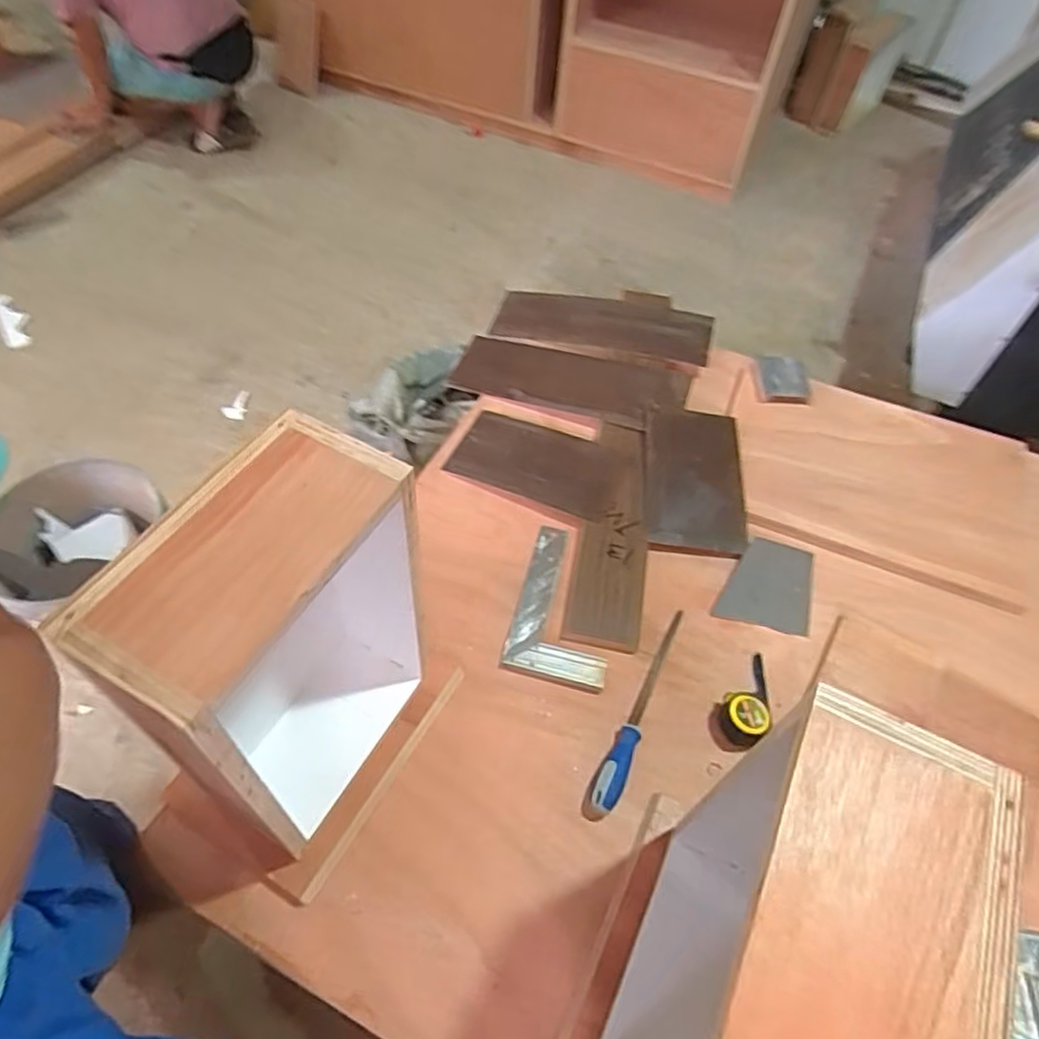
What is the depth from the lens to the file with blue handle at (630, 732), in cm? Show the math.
Edges: (683, 615), (584, 816)
True span parallel to the image plane ~ 29.0 cm
Span in pixels = sqrt((683 - 584)**2 + (816 - 615)**2) = 224 px
Focal length ~ 700 px
Distance from the camera = focal length * true span / span in pixels = 700 * 29.0 / 224 = 90.6 cm
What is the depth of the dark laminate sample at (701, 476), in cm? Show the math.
Edges: (695, 410), (695, 554)
True span parallel to the image plane ~ 23.2 cm
Span in pixels = 554 - 410 = 144 px
Distance from the camera = focal length * true span / span in pixels = 700 * 23.2 / 144 = 112.8 cm
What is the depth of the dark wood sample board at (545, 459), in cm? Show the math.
Edges: (459, 440), (621, 496)
True span parallel to the image plane ~ 28.6 cm
Span in pixels = sqrt((621 - 459)**2 + (496 - 440)**2) = 171 px
Distance from the camera = focal length * true span / span in pixels = 700 * 28.6 / 171 = 117.1 cm
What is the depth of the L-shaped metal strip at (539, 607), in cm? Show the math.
Edges: (564, 530), (523, 674)
True span parallel to the image plane ~ 21.5 cm
Span in pixels = sqrt((564 - 523)**2 + (674 - 530)**2) = 150 px
Distance from the camera = focal length * true span / span in pixels = 700 * 21.5 / 150 = 100.3 cm
